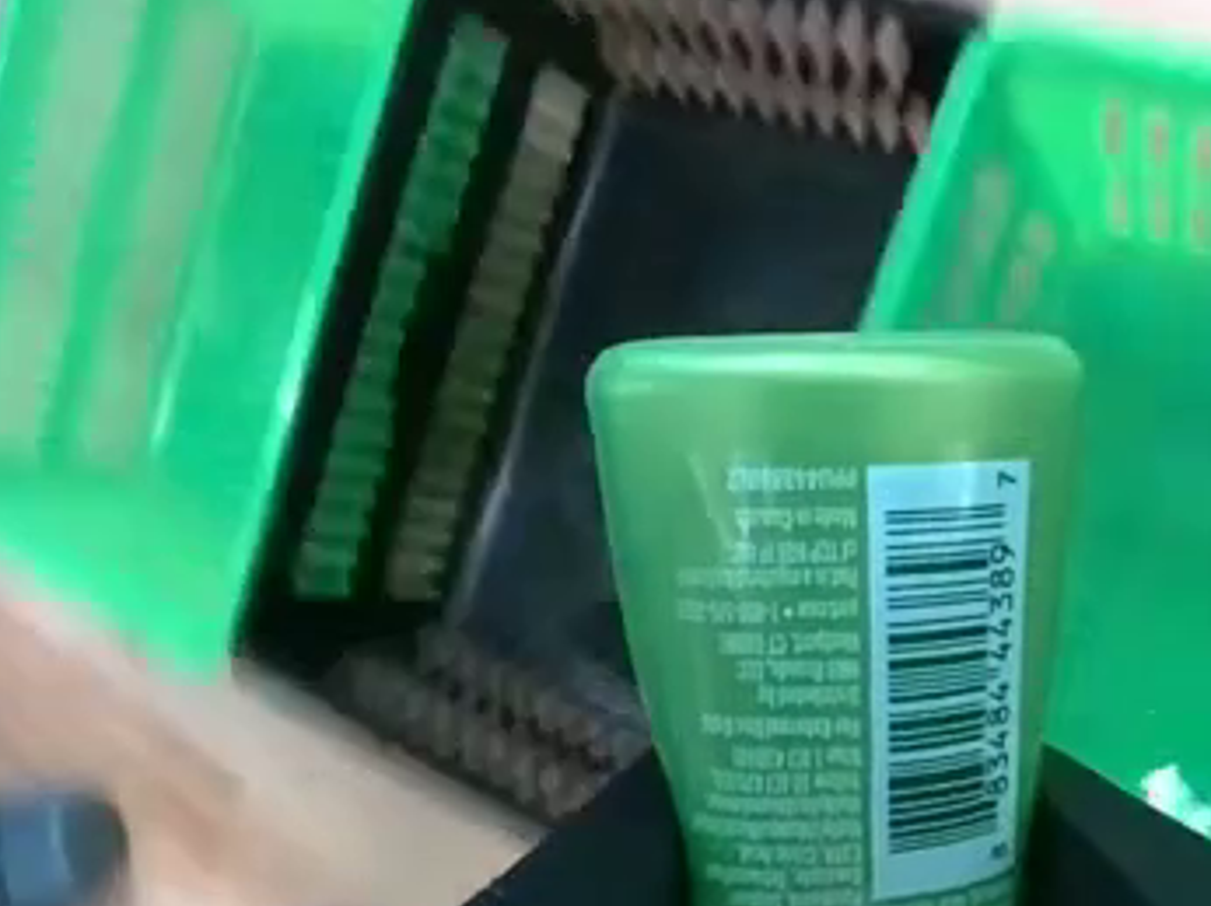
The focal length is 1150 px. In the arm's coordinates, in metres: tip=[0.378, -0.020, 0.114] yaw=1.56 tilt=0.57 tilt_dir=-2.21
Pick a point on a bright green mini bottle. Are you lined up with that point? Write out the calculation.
Bright green mini bottle: pixel (845, 687)
Where the gripper would land: (867, 806)
Gap right in the picture ~ 0.012 m
Gap up in the picture ~ 0.015 m
Picture right, in the arm's axes = (cos(yaw), sin(yaw)) = (cos(1.56), sin(1.56)) = (0.011, 1.000)
Picture up, in the arm's axes = (-sin(yaw), cos(yaw)) = (-1.000, 0.011)
Move = gap right * picture right + gap up * picture up = 0.012 * (0.011, 1.000) + 0.015 * (-1.000, 0.011) = (-0.015, 0.012) m
Target = tip + move = (0.378, -0.020) + (-0.015, 0.012) = (0.363, -0.008) m
Length of the move = sqrt((-0.015)**2 + 0.012**2) = 0.019 m
Lined up (within 0.02 m)? 0.019 < 0.02, so yes
